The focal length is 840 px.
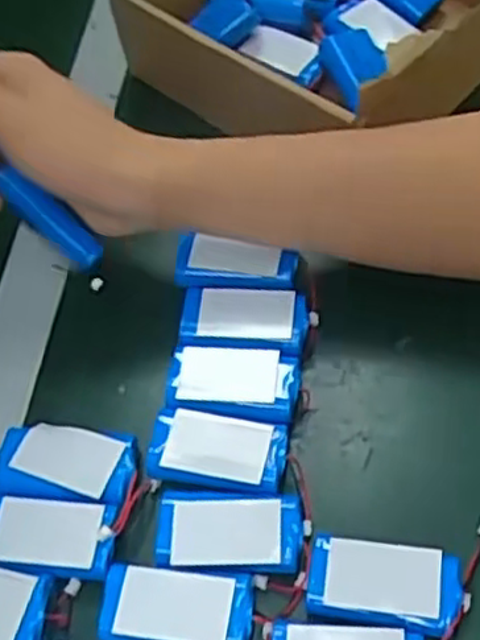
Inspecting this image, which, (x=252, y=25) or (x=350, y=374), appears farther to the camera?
(x=252, y=25)

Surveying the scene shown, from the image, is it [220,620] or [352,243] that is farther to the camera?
[352,243]

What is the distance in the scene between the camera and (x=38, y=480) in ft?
1.354

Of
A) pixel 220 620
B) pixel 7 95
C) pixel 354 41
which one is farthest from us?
pixel 354 41

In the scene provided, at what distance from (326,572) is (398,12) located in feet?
1.286

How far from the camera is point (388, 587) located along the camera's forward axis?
36.5cm

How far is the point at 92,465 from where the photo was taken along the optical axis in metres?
0.413

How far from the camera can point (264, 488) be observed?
40.1 cm

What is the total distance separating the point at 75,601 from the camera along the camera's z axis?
396 mm

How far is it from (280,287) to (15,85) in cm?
16.9

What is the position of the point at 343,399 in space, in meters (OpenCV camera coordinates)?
(0.055, 0.042, 0.441)

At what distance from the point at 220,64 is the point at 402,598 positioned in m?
0.320

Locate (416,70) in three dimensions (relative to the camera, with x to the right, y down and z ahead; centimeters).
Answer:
(9.4, -13.2, 44.6)

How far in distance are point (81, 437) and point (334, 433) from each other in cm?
12.9

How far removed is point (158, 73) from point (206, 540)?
32.1 cm

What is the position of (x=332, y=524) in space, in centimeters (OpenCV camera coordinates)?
(4.4, 9.7, 39.2)

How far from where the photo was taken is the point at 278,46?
1.869ft

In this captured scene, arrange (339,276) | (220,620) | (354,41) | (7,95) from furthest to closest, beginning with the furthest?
(354,41) > (339,276) > (7,95) > (220,620)

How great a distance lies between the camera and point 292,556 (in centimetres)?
38.0

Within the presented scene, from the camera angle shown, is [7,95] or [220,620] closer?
[220,620]

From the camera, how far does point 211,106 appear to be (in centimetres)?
54.5

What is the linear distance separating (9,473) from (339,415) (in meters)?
0.169

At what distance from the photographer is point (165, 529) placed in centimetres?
39.7
